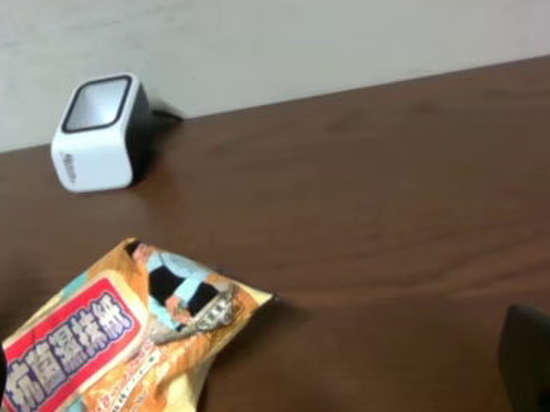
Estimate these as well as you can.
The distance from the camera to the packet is 26 cm.
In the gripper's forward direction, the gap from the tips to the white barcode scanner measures 40 cm.
